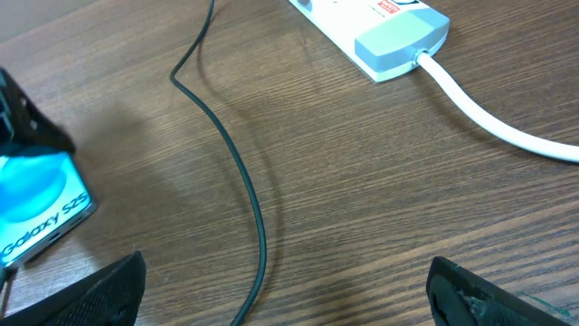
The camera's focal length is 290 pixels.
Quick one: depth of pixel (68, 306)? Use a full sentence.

Pixel (68, 306) is at a depth of 63 mm.

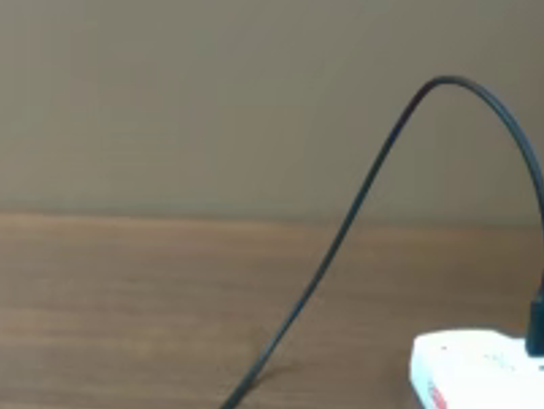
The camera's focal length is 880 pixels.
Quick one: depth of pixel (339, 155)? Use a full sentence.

Pixel (339, 155) is at a depth of 634 mm.

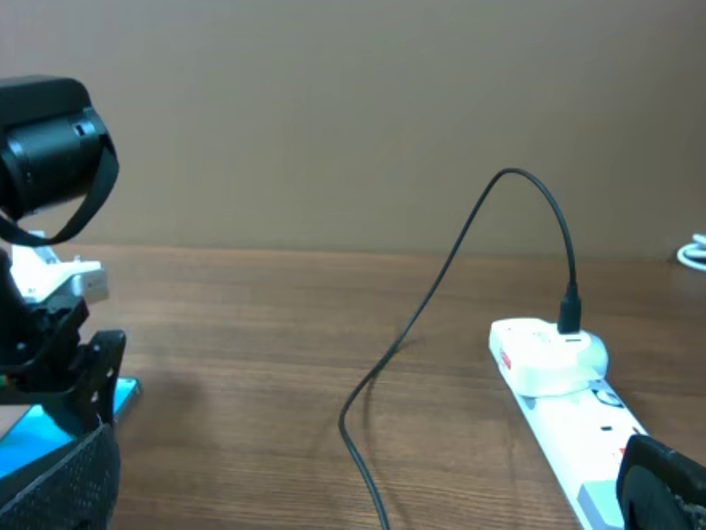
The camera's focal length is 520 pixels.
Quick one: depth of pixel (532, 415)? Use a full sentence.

Pixel (532, 415) is at a depth of 356 mm.

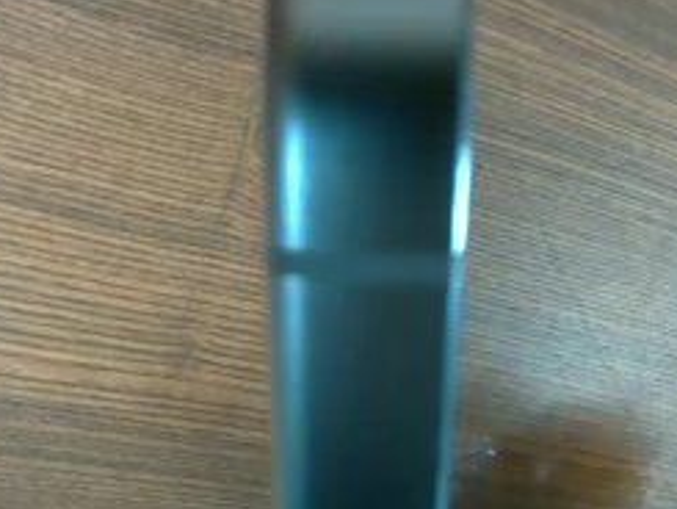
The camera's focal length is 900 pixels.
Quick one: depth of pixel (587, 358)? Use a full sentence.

Pixel (587, 358) is at a depth of 315 mm.

